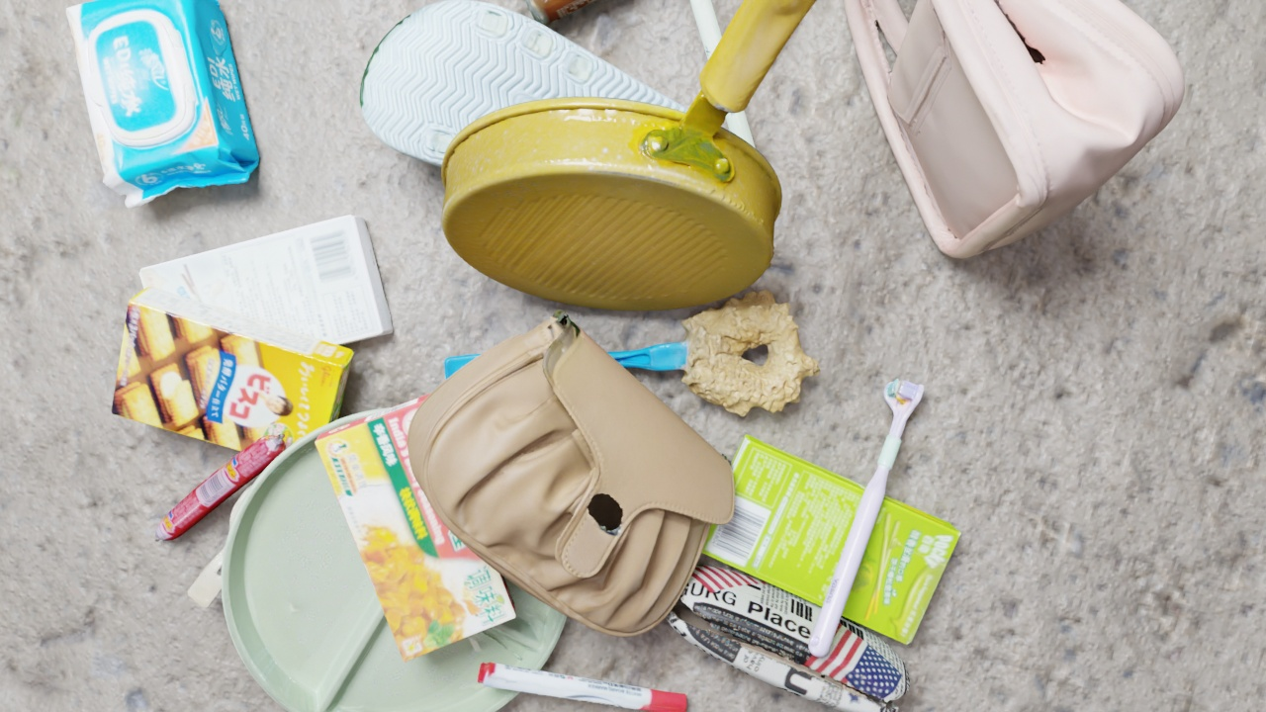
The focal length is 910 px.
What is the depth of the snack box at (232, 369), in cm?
60.8
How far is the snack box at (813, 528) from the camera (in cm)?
61.6
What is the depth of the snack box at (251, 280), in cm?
63.0
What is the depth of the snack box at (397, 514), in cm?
58.5
